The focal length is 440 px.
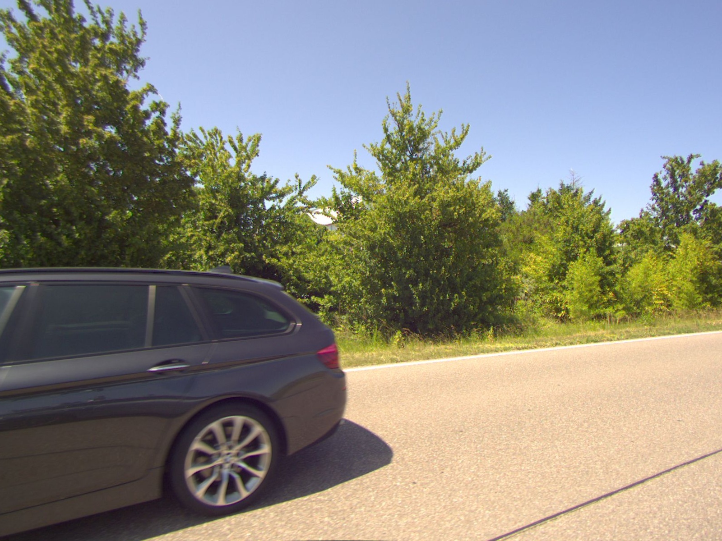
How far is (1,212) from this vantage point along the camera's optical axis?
782 centimetres

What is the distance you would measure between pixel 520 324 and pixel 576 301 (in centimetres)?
339

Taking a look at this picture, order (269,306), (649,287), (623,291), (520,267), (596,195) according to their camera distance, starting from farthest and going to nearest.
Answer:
(596,195)
(649,287)
(520,267)
(623,291)
(269,306)

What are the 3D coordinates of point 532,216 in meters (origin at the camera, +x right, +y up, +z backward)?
(9.38, 2.84, -24.72)

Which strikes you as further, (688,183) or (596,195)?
(596,195)

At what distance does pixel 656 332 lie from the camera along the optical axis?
40.0 feet

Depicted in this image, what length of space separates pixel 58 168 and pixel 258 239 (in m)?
6.68

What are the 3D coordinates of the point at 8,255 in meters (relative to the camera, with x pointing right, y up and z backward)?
(-6.37, 0.26, -7.78)

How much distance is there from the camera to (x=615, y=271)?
18.6m

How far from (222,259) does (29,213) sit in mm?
7123

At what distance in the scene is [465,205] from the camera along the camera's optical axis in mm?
13746

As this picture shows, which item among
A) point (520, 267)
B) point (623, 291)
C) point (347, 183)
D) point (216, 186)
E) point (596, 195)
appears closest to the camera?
point (347, 183)

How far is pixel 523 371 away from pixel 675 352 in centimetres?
433

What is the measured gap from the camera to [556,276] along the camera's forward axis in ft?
66.9

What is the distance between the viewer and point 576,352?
8.69m

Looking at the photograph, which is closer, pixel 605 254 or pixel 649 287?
pixel 605 254

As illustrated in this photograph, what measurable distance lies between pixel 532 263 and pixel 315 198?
1074cm

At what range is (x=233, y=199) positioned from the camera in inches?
610

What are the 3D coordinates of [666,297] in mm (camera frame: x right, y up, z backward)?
(14939, -1262, -22361)

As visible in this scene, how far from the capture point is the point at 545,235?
73.7 feet

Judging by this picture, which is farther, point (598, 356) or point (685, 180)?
point (685, 180)

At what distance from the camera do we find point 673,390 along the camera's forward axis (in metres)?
5.94

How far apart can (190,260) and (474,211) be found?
28.6 feet
